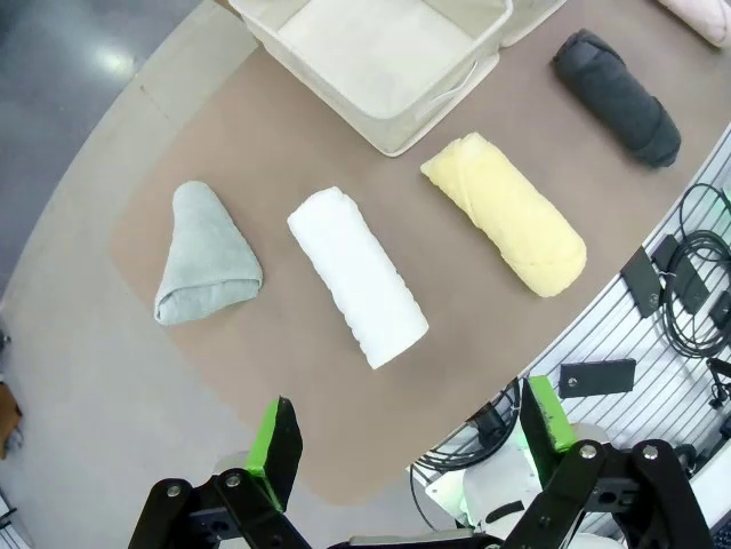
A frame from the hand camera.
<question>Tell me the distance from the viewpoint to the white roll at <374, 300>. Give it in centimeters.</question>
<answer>From the viewpoint of this photo, the white roll at <374, 300> is 47.0 centimeters away.</answer>
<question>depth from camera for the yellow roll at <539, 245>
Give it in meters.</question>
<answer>The yellow roll at <539, 245> has a depth from the camera of 0.443 meters.</answer>
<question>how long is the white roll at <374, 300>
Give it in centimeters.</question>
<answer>The length of the white roll at <374, 300> is about 20.6 centimeters.</answer>
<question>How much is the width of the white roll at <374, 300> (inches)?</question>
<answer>The estimated width of the white roll at <374, 300> is 3.1 inches.</answer>
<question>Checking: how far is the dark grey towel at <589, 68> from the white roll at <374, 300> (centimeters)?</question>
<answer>The estimated distance from the white roll at <374, 300> to the dark grey towel at <589, 68> is 39.8 centimeters.</answer>
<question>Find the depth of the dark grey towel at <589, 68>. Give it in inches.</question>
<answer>Along the camera's viewing axis, the dark grey towel at <589, 68> is 16.4 inches out.</answer>
